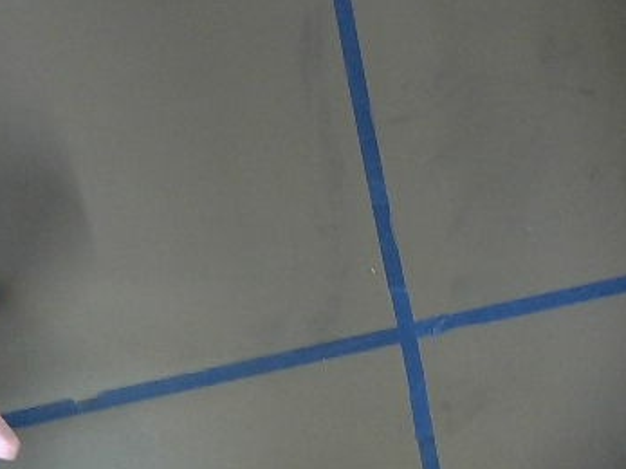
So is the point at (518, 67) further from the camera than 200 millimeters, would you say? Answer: yes
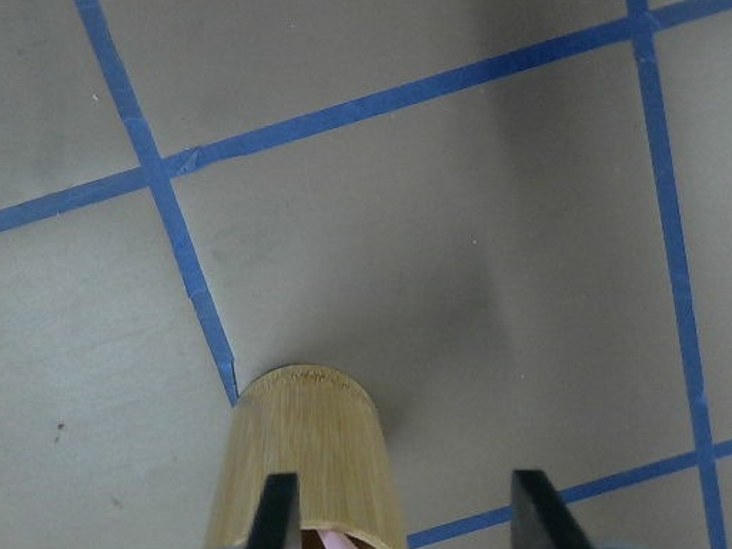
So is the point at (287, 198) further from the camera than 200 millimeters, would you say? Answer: yes
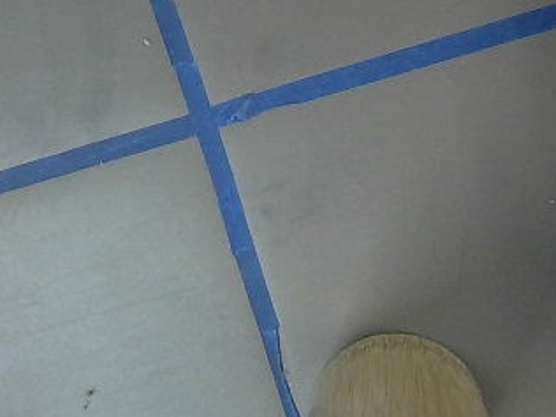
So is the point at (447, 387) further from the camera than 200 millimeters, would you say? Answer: yes
